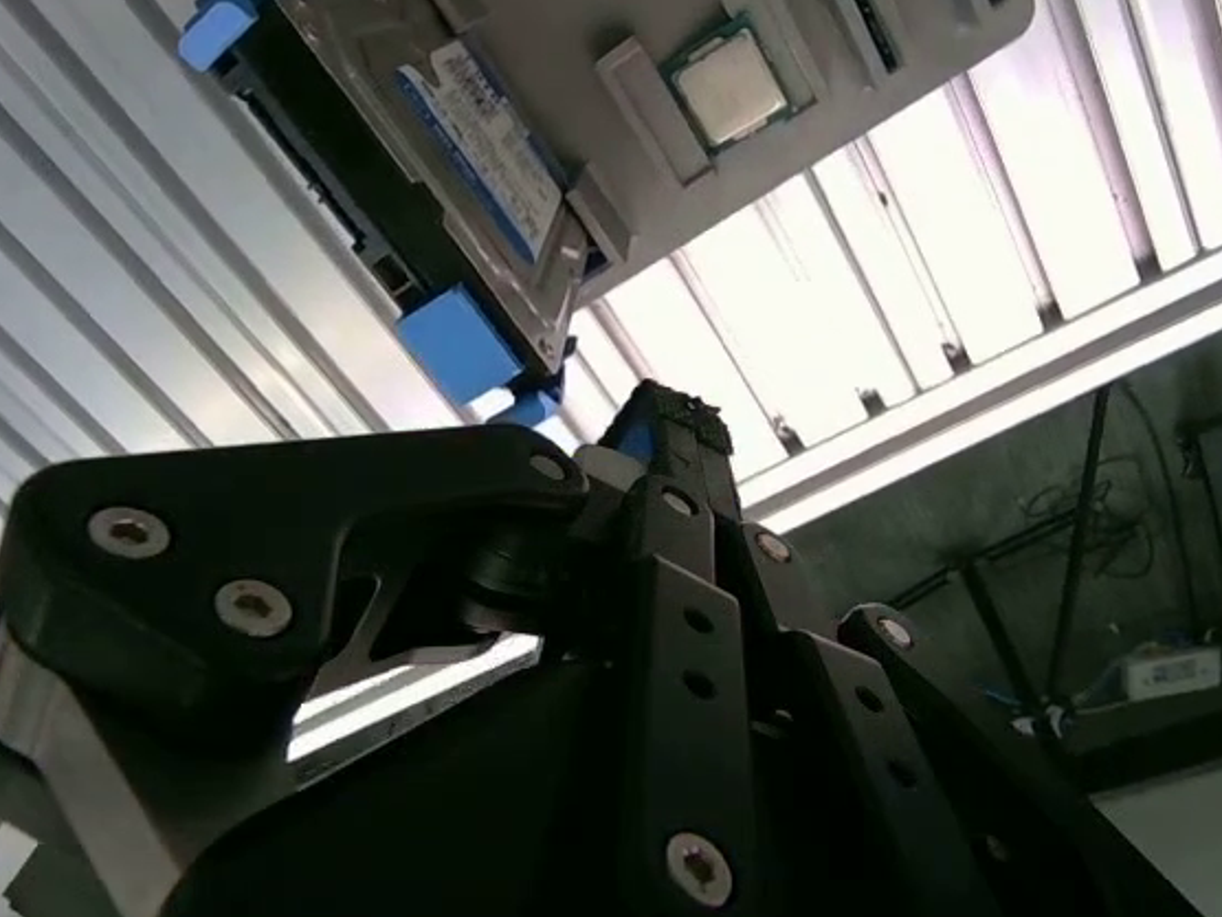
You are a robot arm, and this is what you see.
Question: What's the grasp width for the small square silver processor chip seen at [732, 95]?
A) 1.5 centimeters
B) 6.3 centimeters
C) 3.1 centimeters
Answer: C) 3.1 centimeters

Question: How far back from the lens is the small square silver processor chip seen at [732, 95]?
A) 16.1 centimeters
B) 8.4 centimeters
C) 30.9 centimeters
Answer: C) 30.9 centimeters

